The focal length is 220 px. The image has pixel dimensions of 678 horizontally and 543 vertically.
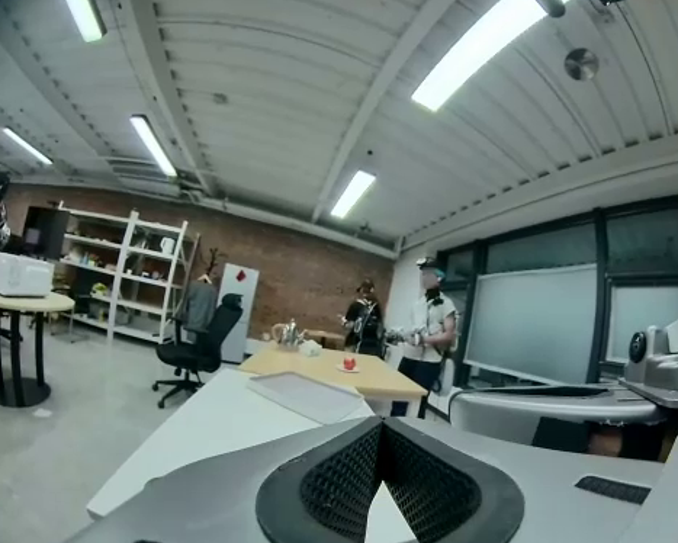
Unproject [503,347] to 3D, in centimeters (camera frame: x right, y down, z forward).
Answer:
(192.9, 86.0, 204.5)

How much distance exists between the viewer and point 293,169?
3006 mm

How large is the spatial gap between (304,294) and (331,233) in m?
1.235

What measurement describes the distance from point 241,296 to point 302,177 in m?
1.884

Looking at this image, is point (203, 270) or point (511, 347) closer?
point (511, 347)

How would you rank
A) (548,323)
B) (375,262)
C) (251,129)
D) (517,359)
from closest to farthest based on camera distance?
(548,323), (517,359), (251,129), (375,262)

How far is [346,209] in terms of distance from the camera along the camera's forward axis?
3.066 metres

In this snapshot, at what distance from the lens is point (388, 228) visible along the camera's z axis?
165.18 inches

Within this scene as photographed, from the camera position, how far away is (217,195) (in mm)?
3891

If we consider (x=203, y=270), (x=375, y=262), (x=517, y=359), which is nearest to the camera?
(x=517, y=359)

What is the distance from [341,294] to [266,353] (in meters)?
3.043

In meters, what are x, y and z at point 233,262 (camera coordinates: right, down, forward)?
(-1.908, -0.204, 3.923)

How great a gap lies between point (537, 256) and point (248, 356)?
15.328 feet

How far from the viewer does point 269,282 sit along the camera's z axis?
13.237ft

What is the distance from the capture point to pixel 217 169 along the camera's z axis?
3.304 metres

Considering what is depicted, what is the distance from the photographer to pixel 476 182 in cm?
220.4

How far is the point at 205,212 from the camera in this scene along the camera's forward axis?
3.898m

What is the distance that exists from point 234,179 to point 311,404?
3.868 m

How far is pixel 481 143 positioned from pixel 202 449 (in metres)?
2.614

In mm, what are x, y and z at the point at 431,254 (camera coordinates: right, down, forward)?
(1648, -335, 3741)

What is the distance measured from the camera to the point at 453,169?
2.169 meters

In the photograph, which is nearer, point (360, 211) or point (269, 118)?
point (269, 118)

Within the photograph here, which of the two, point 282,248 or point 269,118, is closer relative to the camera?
point 269,118
